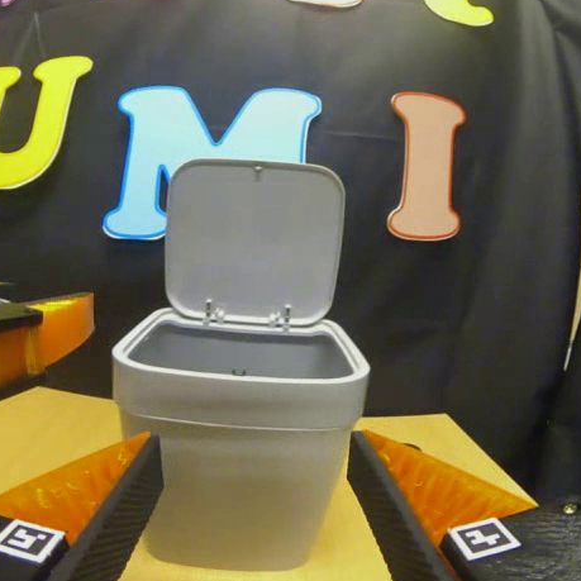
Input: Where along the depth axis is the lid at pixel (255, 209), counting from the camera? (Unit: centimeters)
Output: That's 42.9 cm.
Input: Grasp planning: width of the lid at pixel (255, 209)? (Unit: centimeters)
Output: Roughly 19.4 cm.
